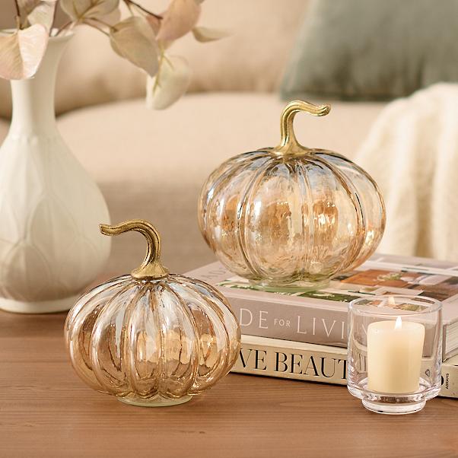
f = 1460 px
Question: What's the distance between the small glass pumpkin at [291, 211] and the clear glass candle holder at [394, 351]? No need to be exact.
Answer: A straight line from the small glass pumpkin at [291, 211] to the clear glass candle holder at [394, 351] would be 16 centimeters long.

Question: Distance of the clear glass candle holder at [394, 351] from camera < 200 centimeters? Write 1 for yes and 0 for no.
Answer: 1

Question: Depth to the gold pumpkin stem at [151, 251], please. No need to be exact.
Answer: In this image, the depth of the gold pumpkin stem at [151, 251] is roughly 106 centimeters.

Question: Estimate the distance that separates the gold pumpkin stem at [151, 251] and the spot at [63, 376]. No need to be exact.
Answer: From the gold pumpkin stem at [151, 251] to the spot at [63, 376] it is 15 centimeters.

